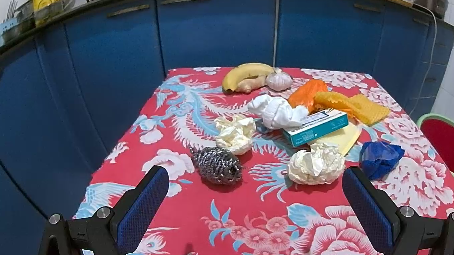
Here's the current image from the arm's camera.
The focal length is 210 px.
longest extent of the white tissue located at [277, 115]	3.3 inches
farthest of the white tissue located at [277, 115] and the orange bag located at [304, 97]	The orange bag
the banana located at [244, 71] to the orange bag located at [304, 97] straight line	6.4 inches
the banana depth estimate	18.2 inches
true width of the white tissue located at [277, 115]	1.9 inches
